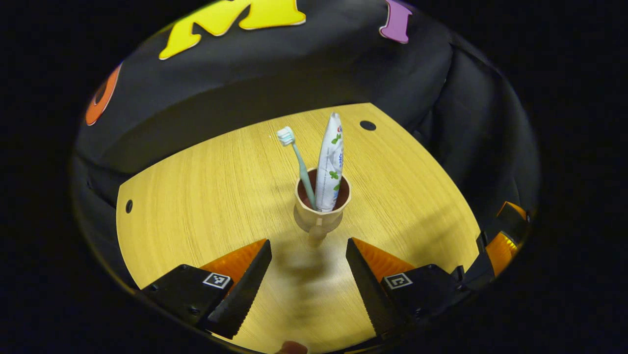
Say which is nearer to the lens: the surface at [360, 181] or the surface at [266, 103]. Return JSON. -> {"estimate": "surface at [360, 181]"}
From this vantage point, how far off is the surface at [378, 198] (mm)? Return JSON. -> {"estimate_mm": 300}
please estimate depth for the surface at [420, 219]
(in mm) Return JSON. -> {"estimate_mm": 272}
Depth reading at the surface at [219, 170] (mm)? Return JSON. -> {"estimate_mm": 337}
